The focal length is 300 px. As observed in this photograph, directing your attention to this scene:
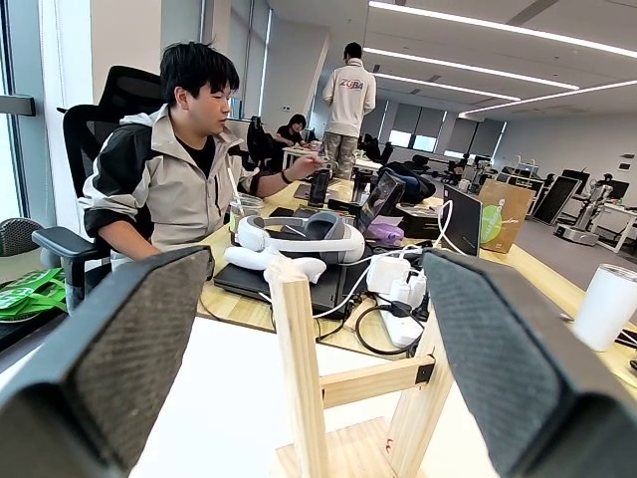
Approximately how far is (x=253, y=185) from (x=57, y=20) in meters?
0.897

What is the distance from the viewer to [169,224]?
38.27 inches

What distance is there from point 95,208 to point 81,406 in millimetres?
971

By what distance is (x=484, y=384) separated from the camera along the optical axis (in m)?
0.066

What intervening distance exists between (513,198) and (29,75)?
6.360 feet

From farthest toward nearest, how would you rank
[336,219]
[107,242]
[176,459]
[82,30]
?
[82,30], [107,242], [336,219], [176,459]

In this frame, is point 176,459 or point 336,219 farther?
point 336,219

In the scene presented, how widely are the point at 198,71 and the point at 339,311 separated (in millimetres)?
763

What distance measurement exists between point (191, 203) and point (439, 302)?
3.296ft

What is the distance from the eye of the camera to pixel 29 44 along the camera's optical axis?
1095 mm

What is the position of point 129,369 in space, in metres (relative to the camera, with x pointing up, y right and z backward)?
(-0.025, -0.037, -0.060)

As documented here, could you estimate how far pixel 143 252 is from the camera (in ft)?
2.864

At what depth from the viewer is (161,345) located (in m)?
0.071

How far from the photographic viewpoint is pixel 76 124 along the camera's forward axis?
91.1 cm

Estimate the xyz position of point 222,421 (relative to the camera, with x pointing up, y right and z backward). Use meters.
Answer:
(-0.192, -0.103, -0.331)

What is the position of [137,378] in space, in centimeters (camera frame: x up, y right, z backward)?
(-2.7, -3.7, -6.2)

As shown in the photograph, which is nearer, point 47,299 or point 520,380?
point 520,380

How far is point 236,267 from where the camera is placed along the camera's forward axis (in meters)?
0.633

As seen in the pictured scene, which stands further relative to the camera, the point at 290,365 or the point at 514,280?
the point at 290,365

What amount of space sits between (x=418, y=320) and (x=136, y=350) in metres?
0.556

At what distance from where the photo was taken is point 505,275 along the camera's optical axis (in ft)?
0.221

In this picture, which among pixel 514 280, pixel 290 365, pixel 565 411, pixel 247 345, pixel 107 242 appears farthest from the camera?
pixel 107 242

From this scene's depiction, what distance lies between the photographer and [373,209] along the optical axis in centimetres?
104.9
